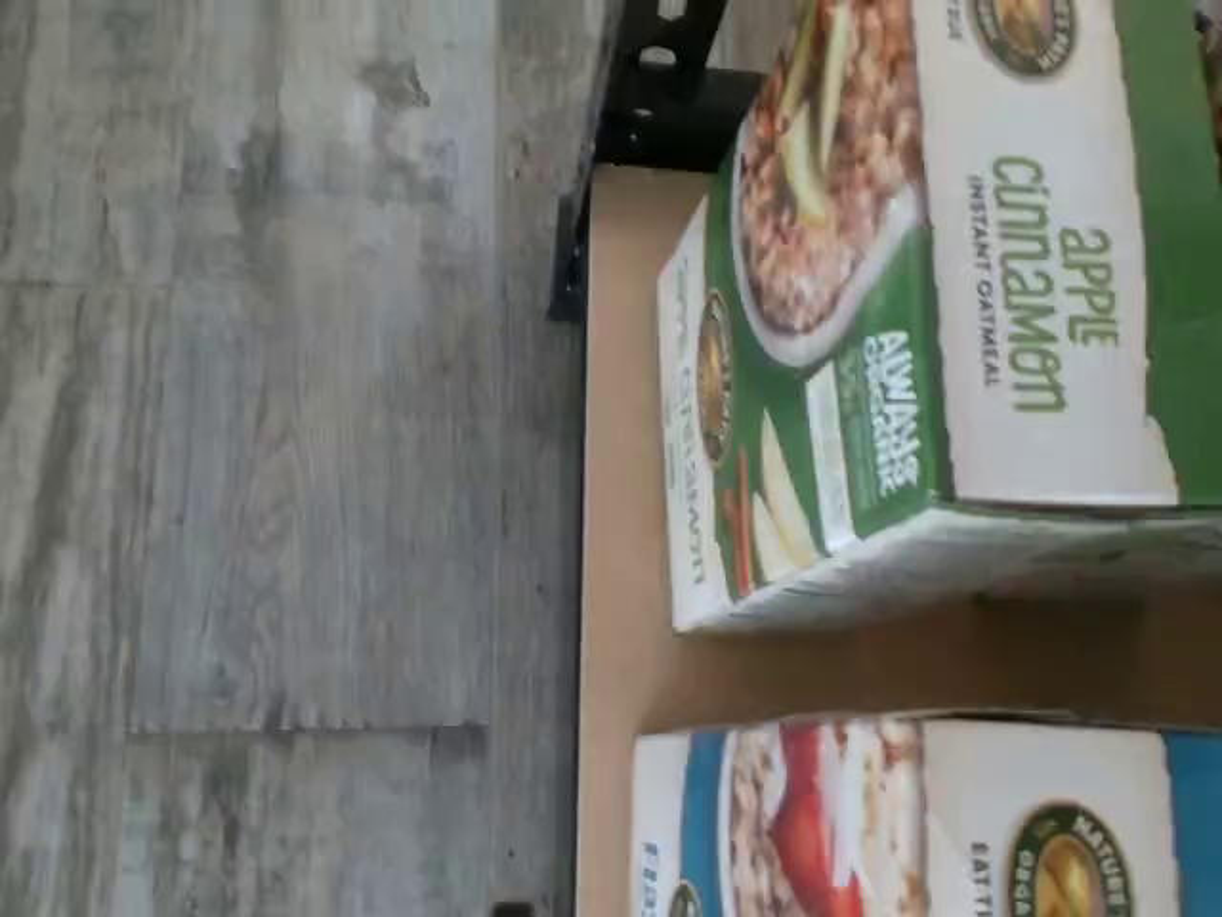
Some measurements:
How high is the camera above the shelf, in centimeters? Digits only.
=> 38.1
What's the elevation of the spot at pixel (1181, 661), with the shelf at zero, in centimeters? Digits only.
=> 0.0
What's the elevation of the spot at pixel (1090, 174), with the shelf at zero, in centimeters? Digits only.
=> 19.8
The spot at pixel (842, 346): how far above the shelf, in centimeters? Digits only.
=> 17.3
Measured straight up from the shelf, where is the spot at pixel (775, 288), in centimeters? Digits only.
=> 13.7
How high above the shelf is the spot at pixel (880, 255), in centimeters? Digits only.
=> 19.2
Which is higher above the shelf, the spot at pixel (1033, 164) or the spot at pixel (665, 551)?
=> spot at pixel (1033, 164)
